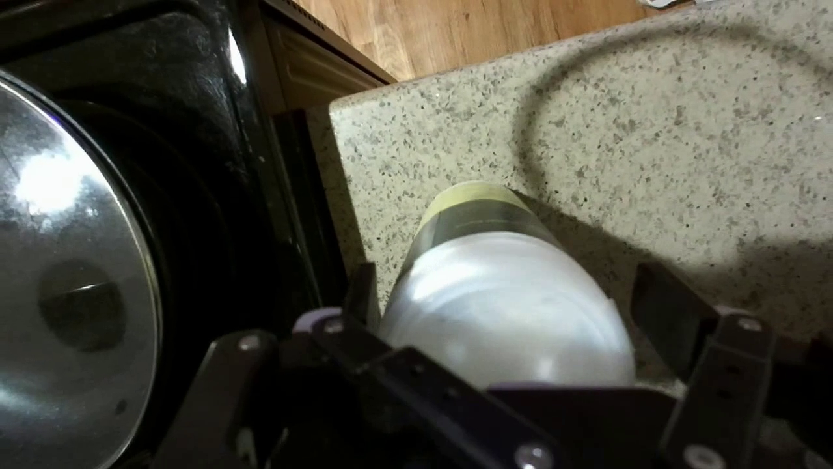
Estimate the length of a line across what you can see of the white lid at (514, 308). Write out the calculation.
Physical span ≈ 7.0 cm
Edges: (386, 310), (615, 308)
Apparent span = sqrt((615 - 386)^2 + (310 - 308)^2) = 229 px
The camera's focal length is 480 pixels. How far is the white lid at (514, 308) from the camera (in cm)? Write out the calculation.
Depth = focal length * physical span / apparent span = 480 * 7.0 / 229 = 14.7 cm
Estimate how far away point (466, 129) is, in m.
0.342
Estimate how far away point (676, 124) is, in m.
0.326
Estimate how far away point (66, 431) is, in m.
0.316
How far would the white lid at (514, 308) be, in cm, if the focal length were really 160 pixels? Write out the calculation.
Depth = focal length * physical span / apparent span = 160 * 7.0 / 229 = 4.9 cm
